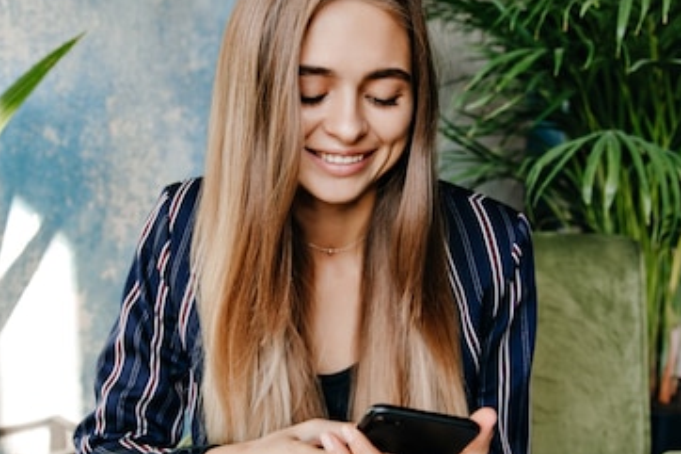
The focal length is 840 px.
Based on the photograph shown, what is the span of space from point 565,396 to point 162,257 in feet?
2.49

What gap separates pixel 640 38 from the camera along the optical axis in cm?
175

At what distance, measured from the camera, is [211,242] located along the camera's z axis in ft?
3.50

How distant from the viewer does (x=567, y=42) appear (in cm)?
179

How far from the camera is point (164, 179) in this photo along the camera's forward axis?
1849 mm

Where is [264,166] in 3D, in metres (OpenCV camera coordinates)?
(-0.09, -0.07, 1.02)

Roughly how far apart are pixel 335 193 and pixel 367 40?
0.19 meters

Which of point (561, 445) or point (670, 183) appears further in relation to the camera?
point (670, 183)

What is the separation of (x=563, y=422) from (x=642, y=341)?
0.64 ft

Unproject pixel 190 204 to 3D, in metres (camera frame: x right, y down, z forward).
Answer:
(-0.20, -0.03, 1.15)

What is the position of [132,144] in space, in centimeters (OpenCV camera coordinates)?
(-44, -18, 178)

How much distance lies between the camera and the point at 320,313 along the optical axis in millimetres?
1151

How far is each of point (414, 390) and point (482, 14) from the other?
1.07m

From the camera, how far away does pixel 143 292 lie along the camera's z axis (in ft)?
3.59

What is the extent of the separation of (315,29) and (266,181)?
187 mm

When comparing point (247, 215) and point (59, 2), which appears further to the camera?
point (59, 2)

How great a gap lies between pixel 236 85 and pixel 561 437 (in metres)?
0.85

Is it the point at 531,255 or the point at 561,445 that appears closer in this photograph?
the point at 531,255

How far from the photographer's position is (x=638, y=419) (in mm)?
1416

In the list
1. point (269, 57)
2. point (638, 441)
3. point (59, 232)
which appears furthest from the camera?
point (59, 232)

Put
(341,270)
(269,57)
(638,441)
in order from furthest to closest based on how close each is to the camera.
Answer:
(638,441), (341,270), (269,57)

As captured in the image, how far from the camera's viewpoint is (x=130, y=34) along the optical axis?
1752 millimetres

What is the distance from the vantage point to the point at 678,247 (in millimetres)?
2009
